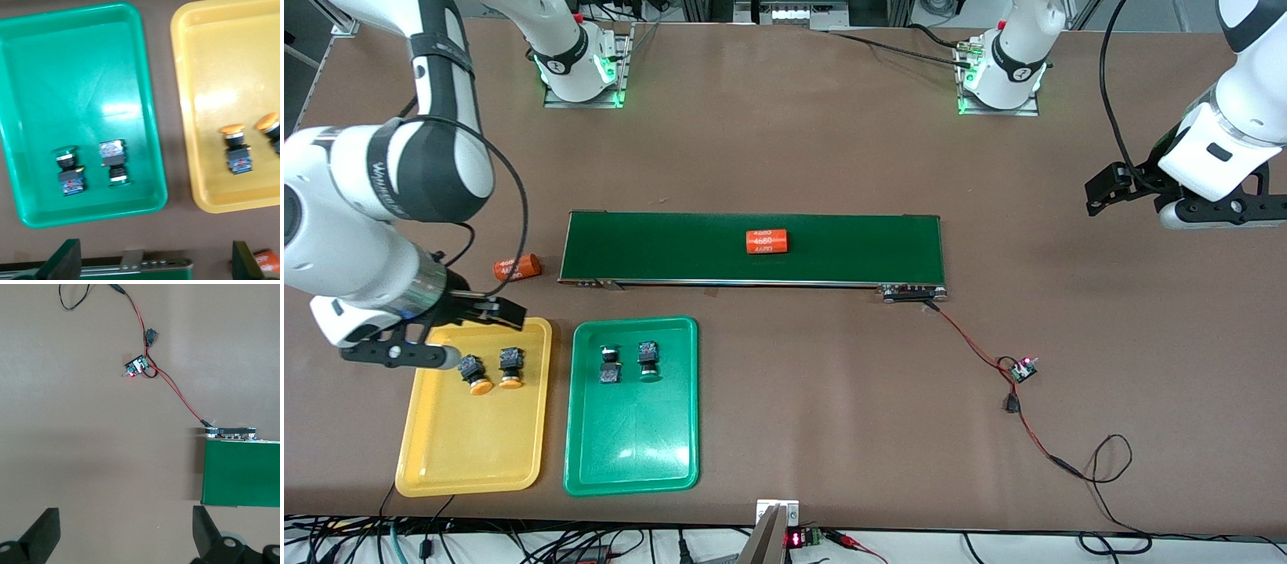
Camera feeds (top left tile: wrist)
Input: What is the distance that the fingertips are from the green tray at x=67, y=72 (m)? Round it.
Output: I estimate 0.37 meters.
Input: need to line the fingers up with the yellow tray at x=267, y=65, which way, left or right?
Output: Right, no doubt.
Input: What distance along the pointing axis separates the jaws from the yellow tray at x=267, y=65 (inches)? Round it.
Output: 11 inches.
